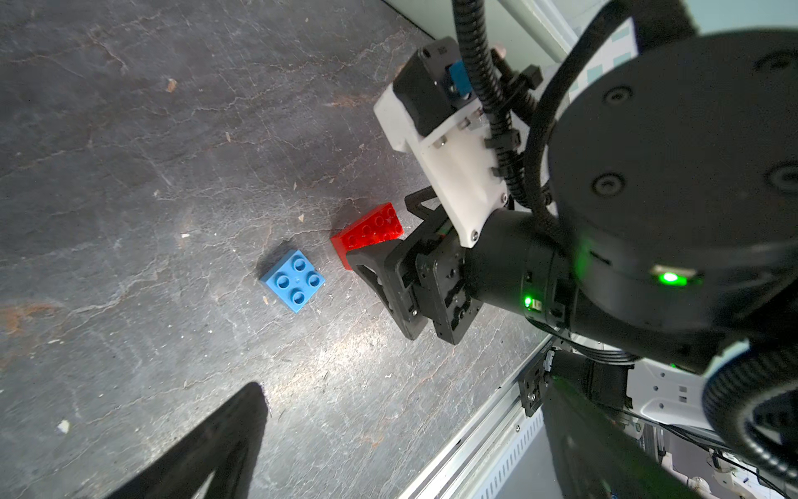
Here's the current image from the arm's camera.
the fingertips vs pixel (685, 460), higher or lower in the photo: higher
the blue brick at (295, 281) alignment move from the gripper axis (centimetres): 7.7 left; 2.7 down
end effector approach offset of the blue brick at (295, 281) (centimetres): 10.7
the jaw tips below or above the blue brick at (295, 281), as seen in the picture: below
